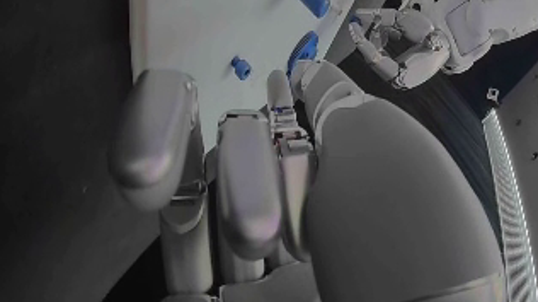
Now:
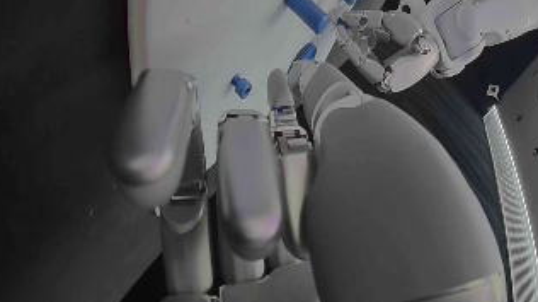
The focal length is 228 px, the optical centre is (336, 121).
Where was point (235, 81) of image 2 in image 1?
[235, 62]
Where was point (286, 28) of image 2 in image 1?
[288, 11]
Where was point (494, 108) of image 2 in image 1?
[493, 112]
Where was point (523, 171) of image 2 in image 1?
[521, 175]
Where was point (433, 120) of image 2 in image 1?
[432, 120]
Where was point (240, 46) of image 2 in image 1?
[240, 27]
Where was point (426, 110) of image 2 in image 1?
[427, 111]
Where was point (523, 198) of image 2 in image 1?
[520, 202]
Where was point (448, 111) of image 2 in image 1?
[448, 113]
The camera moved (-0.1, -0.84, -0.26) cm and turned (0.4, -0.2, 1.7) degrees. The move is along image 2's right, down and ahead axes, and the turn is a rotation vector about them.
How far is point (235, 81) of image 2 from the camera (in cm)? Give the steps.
Same point in image 1: (235, 62)
Lens distortion: too large to triangulate
Depth ≈ 17.3 cm
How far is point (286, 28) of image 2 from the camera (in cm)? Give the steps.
Same point in image 1: (288, 11)
Lens distortion: too large to triangulate
Depth ≈ 22.7 cm
